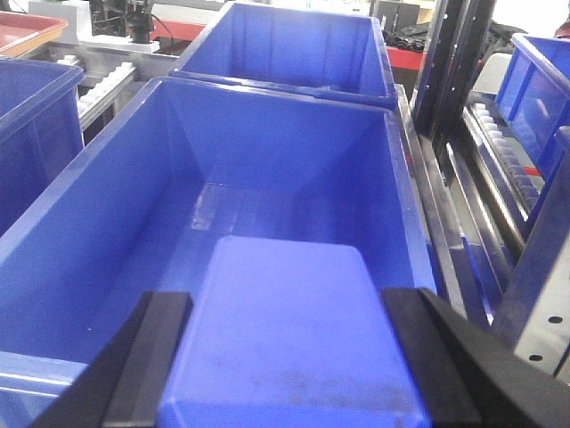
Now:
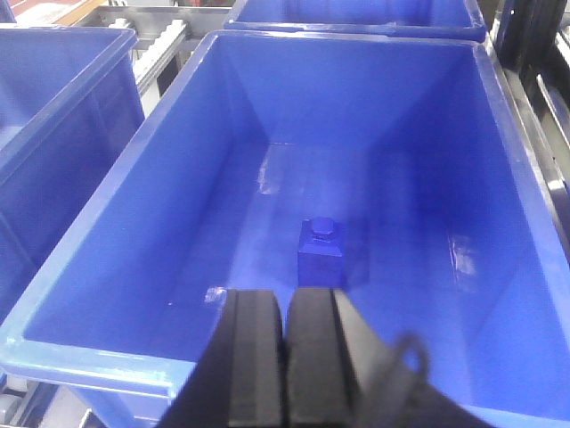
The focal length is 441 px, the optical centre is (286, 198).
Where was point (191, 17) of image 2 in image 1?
[141, 61]
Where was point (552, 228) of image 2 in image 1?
[428, 265]
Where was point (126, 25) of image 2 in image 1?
[75, 62]
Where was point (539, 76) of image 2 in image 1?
[448, 144]
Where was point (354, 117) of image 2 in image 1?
[283, 164]
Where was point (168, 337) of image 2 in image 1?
[84, 361]
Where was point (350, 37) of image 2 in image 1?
[282, 94]
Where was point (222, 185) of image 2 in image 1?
[154, 218]
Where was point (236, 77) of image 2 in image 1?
[177, 119]
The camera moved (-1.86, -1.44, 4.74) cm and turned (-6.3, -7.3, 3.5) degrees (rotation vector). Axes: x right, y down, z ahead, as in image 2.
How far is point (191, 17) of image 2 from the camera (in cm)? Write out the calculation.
Match in image 1: (141, 61)
Lens distortion: small
Corrected for the turn = (141, 61) rotated by (6.3, 7.3, -3.5) degrees = (187, 19)
Disparity in x = 187 − 191 = -4 px, too small to triangulate
Estimated depth ≈ 106.9 cm
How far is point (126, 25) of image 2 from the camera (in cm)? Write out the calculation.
Match in image 1: (75, 62)
Lens distortion: small
Corrected for the turn = (75, 62) rotated by (6.3, 7.3, -3.5) degrees = (125, 27)
Disparity in y = 27 − 25 = 2 px, too small to triangulate
Estimated depth ≈ 110.2 cm
